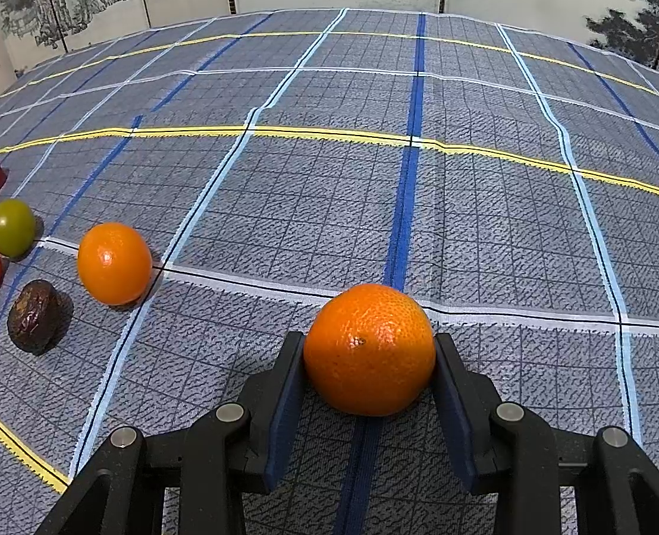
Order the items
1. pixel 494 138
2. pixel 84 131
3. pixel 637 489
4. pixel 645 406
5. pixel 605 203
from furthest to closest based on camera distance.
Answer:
pixel 84 131 → pixel 494 138 → pixel 605 203 → pixel 645 406 → pixel 637 489

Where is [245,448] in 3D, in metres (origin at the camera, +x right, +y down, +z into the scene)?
(-0.019, 0.040, 0.073)

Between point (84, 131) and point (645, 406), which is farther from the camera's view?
point (84, 131)

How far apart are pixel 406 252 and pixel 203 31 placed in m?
0.46

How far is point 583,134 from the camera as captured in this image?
0.668 feet

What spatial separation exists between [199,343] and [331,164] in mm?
116

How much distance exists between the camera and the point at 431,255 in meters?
0.15

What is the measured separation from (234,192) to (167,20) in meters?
1.09

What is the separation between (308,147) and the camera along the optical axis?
204 millimetres

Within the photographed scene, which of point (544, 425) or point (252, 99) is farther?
point (252, 99)

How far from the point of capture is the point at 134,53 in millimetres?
393

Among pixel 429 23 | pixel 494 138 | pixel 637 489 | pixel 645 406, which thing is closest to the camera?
pixel 637 489

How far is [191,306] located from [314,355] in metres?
0.07

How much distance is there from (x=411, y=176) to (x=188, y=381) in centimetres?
14.3

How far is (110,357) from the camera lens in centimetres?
13.3

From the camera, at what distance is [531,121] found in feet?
0.70

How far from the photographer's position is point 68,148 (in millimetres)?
246

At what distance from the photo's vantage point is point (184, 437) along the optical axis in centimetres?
7.7

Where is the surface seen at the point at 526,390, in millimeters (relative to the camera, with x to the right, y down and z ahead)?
(69, 45, 111)

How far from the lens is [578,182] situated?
0.17 meters

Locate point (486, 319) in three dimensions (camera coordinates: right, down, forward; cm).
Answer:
(6.0, 2.1, 13.0)

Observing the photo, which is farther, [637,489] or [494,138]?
[494,138]

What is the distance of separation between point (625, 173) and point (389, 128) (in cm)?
16.4
